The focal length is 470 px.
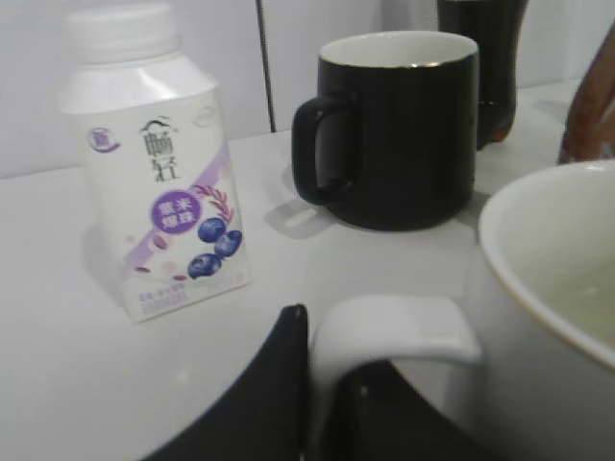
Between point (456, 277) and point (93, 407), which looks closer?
point (93, 407)

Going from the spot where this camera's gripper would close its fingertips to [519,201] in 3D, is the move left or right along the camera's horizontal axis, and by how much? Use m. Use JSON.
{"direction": "right", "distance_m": 0.043}

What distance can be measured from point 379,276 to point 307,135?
2.85 inches

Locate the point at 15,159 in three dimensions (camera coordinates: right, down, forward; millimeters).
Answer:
(-211, -39, 345)

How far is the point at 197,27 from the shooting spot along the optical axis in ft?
1.12

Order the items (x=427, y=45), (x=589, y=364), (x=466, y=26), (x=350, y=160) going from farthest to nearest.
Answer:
1. (x=466, y=26)
2. (x=427, y=45)
3. (x=350, y=160)
4. (x=589, y=364)

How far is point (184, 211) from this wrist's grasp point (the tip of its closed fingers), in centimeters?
9.2

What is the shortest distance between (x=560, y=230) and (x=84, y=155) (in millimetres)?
150

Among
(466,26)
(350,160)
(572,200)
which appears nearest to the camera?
(572,200)

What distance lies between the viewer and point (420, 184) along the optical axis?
23.7 cm

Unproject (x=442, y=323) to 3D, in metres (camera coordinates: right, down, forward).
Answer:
(0.024, 0.019, 0.085)

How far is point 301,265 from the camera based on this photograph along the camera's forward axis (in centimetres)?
22.8

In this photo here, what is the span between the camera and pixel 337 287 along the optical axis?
8.37 inches

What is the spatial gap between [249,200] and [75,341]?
0.425 ft

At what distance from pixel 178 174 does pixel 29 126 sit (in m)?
0.22

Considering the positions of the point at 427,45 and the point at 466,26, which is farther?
the point at 466,26

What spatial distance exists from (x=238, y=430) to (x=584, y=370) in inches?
1.88

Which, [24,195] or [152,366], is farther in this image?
[24,195]

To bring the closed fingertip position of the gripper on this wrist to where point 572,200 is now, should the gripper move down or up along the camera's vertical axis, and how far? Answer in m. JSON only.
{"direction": "up", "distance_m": 0.039}

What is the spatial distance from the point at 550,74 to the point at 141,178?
1.406 feet

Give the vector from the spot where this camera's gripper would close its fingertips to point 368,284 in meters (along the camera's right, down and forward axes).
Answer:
(0.025, -0.004, 0.093)

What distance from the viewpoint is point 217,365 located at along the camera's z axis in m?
0.18

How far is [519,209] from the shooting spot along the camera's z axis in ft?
0.34

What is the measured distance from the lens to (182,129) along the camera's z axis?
173 mm

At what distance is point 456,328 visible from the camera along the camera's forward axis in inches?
3.30

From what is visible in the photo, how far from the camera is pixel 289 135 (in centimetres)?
39.0

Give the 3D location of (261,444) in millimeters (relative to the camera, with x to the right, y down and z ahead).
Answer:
(-6, 31, 64)
